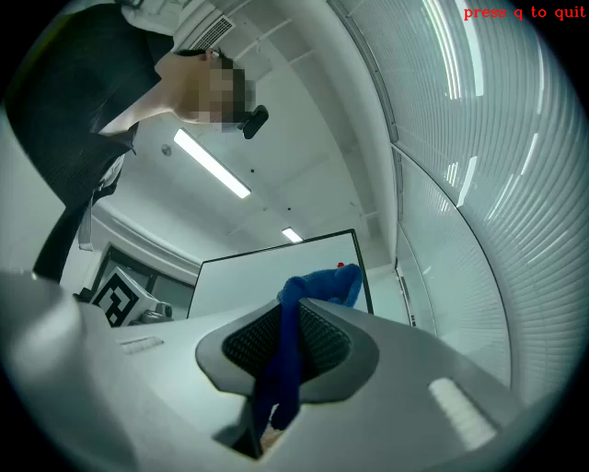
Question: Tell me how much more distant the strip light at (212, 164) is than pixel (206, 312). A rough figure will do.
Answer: Roughly 2 feet.

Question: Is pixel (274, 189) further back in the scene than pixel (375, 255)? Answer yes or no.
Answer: No

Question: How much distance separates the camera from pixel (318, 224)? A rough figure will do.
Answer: Close to 10 feet.

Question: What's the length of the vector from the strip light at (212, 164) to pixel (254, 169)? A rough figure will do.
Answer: The distance is about 3 feet.

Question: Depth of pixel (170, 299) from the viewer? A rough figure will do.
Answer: 6 feet, roughly.

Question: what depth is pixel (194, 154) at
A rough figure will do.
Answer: It's 4 feet away.

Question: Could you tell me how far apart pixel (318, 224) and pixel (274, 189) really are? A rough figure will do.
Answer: Straight line: 4 feet.

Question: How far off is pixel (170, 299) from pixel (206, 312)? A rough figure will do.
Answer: Roughly 6 feet.

